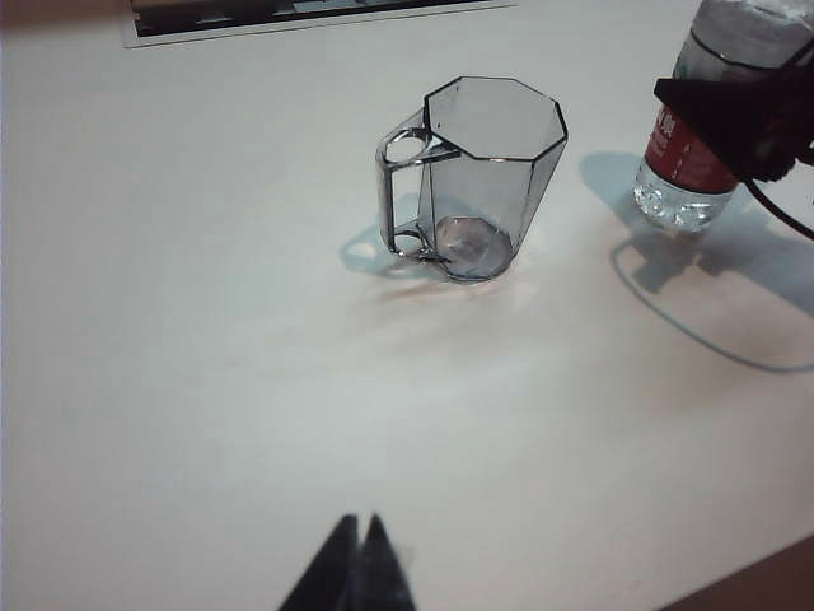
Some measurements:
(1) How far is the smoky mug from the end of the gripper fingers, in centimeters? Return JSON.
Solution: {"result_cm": 24.3}
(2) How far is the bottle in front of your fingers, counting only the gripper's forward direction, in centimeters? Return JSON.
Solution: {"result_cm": 31.1}
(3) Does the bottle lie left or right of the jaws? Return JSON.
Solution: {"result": "right"}
